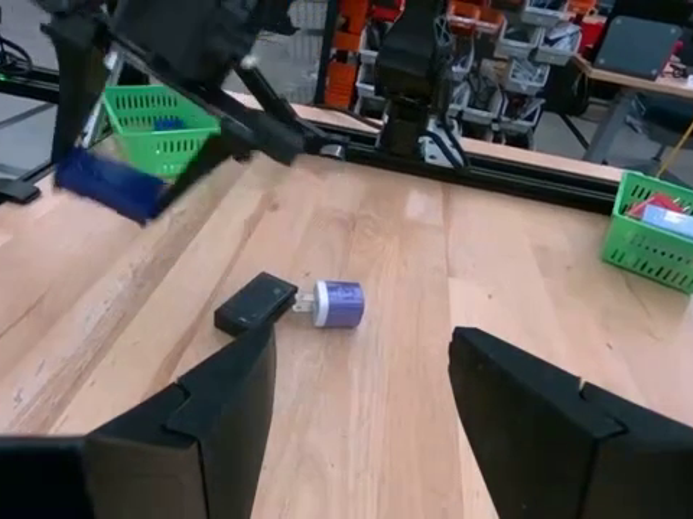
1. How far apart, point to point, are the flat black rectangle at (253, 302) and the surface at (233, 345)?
25.6 centimetres.
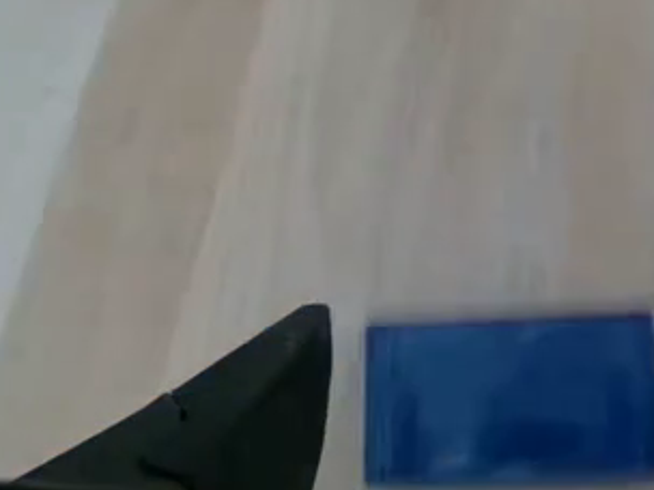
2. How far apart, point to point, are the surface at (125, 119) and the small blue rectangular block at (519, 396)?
13.3 centimetres.
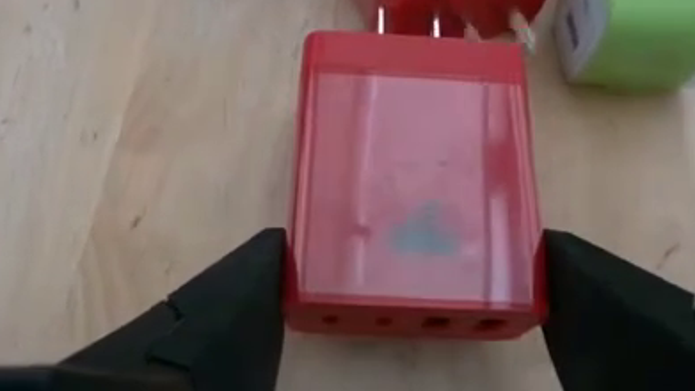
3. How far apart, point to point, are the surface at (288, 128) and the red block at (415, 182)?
5.0 centimetres.
